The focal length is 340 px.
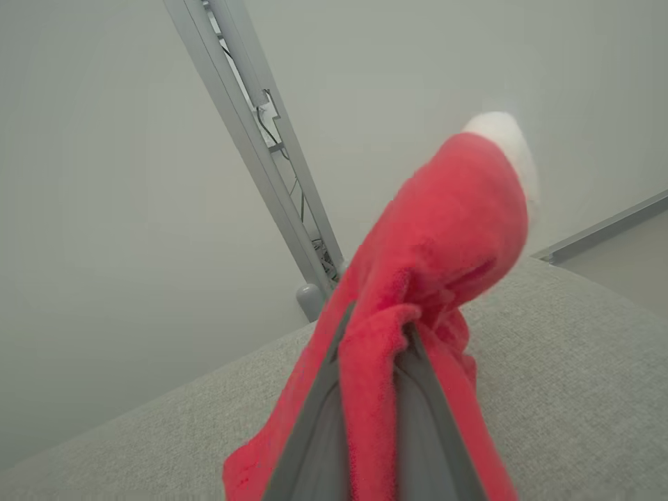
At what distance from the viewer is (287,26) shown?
404mm

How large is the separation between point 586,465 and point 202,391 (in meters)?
0.212

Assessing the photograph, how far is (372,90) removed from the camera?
452mm

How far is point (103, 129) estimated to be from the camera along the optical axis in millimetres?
397

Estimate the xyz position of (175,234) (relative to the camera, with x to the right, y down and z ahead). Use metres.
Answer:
(-0.198, -0.019, 0.455)

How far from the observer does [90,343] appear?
1.575ft

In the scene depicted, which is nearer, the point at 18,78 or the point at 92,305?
the point at 18,78

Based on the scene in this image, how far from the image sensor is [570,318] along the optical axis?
174mm

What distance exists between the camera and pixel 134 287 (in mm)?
467

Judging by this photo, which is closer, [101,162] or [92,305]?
[101,162]

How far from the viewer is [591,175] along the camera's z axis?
595mm

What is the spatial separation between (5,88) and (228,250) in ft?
0.872

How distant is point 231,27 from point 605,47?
1.749 ft

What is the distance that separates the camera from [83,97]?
38.1 centimetres

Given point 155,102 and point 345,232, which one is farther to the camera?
point 345,232

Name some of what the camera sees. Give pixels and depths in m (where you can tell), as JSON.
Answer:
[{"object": "grey fabric", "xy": [621, 389], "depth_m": 0.129}, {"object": "red garment", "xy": [454, 222]}]

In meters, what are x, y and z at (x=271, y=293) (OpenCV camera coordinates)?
(-0.094, 0.065, 0.525)

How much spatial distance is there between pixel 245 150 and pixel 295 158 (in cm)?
6.1
